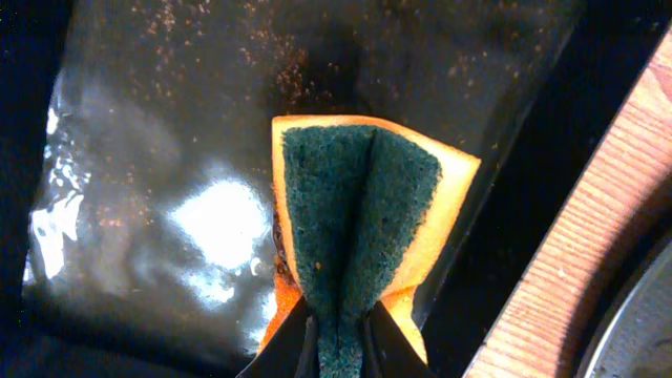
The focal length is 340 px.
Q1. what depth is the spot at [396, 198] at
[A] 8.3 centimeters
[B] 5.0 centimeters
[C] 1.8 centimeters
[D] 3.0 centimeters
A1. [A]

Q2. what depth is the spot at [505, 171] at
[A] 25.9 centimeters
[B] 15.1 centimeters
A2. [B]

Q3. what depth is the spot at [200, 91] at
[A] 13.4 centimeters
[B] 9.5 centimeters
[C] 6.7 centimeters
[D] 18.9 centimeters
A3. [A]

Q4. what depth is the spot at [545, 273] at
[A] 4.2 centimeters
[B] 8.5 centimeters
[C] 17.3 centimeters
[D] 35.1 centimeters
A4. [C]

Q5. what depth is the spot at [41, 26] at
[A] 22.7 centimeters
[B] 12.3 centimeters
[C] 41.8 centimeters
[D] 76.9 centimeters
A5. [B]

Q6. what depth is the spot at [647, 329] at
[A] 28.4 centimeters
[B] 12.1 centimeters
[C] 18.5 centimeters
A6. [C]

